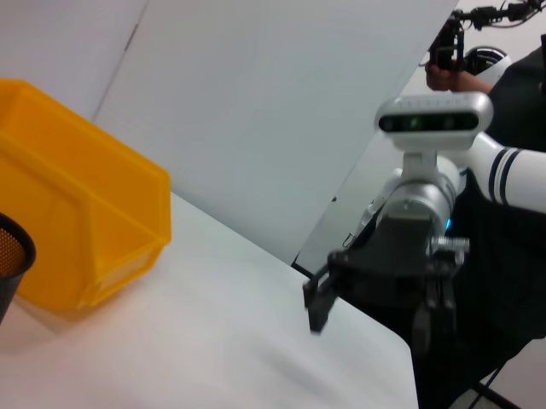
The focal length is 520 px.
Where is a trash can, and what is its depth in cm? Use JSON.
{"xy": [78, 225], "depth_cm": 39.2}
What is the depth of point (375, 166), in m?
2.47
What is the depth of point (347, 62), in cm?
77.5
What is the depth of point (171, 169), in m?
0.83
